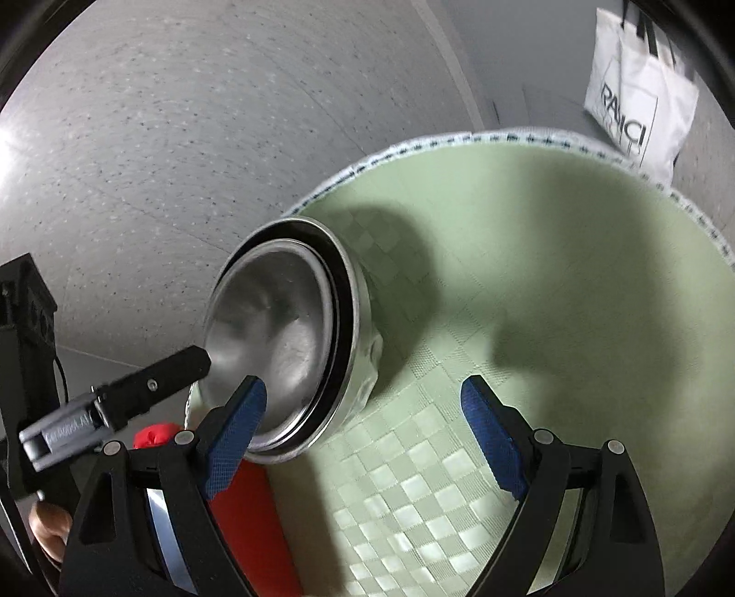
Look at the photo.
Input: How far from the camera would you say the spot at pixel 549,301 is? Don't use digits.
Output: fourteen centimetres
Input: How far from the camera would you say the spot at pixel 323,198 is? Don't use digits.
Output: twenty-five centimetres
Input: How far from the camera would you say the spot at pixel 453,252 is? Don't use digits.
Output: seventeen centimetres
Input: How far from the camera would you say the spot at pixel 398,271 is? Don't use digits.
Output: nineteen centimetres
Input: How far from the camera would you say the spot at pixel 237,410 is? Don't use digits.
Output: nine centimetres
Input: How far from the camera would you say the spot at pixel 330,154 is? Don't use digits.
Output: ninety-two centimetres
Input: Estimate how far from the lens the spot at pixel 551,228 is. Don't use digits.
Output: fourteen centimetres
